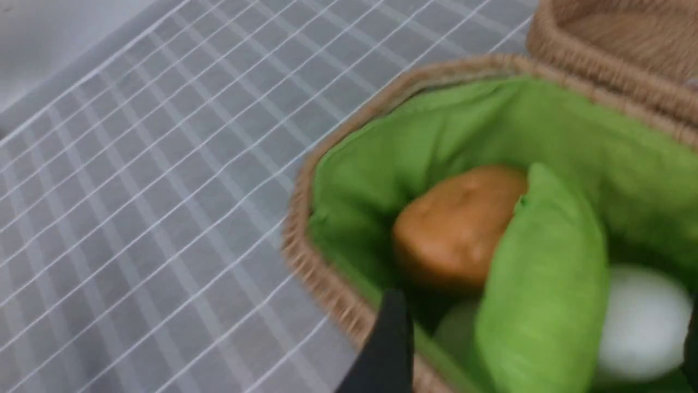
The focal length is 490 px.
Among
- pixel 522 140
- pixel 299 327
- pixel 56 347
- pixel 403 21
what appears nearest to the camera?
pixel 522 140

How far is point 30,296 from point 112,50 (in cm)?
33.2

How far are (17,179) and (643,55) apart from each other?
0.697 metres

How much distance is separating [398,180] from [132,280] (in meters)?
0.317

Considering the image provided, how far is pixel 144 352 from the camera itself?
42.8 centimetres

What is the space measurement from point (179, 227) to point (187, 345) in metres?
0.125

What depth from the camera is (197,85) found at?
0.613 metres

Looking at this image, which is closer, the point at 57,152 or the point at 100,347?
the point at 100,347

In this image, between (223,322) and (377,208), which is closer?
(377,208)

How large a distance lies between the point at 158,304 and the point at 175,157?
17.5 centimetres

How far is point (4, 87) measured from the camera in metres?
0.613

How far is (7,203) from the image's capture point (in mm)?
607

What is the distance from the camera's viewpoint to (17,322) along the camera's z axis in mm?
491

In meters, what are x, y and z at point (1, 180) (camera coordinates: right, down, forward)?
(-0.460, -0.032, 0.637)

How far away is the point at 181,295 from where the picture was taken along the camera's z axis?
1.473ft

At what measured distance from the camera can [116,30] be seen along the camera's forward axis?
25.38 inches

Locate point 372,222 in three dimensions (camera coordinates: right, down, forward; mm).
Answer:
(8, 10, 286)

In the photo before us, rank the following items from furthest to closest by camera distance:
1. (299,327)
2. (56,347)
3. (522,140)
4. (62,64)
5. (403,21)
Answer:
(62,64) → (403,21) → (56,347) → (299,327) → (522,140)

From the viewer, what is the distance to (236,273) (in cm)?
44.4

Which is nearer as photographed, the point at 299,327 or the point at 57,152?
the point at 299,327

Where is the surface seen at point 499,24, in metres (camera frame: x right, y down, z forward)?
(0.140, -0.181, 0.499)

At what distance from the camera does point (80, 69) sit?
25.33 inches

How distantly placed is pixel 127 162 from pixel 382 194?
0.403 meters
